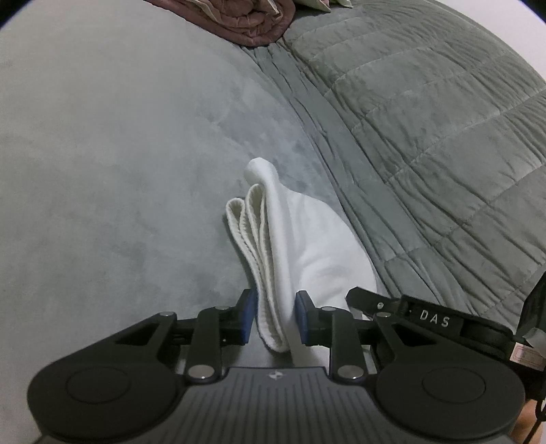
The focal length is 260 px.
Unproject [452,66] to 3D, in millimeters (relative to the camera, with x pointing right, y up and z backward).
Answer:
(425, 400, -391)

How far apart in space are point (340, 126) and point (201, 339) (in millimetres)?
533

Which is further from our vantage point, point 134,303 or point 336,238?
point 336,238

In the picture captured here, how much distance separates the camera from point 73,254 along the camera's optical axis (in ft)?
0.348

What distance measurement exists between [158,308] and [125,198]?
0.263 feet

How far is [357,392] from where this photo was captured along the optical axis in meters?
0.051

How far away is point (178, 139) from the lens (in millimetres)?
226

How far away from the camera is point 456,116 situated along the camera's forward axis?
0.369 metres

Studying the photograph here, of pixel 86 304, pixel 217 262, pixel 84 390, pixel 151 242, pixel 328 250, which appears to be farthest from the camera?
pixel 328 250

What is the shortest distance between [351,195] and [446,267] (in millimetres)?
206

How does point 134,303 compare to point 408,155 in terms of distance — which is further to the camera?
point 408,155

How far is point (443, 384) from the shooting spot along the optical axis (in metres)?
0.046

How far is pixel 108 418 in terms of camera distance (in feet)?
0.114

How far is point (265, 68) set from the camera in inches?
24.59

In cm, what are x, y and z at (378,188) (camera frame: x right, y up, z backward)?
(18.6, 8.2, -42.7)

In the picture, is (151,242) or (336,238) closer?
(151,242)

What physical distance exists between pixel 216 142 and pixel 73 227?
19.1 centimetres

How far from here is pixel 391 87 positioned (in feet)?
1.478

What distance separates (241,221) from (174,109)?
164 mm

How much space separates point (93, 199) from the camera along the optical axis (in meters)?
0.133

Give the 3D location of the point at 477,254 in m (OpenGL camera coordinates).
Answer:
(0.325, -0.033, -0.311)

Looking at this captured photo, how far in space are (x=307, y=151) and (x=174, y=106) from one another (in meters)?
0.258

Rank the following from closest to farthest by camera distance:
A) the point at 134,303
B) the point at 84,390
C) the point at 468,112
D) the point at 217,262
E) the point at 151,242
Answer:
1. the point at 84,390
2. the point at 134,303
3. the point at 151,242
4. the point at 217,262
5. the point at 468,112
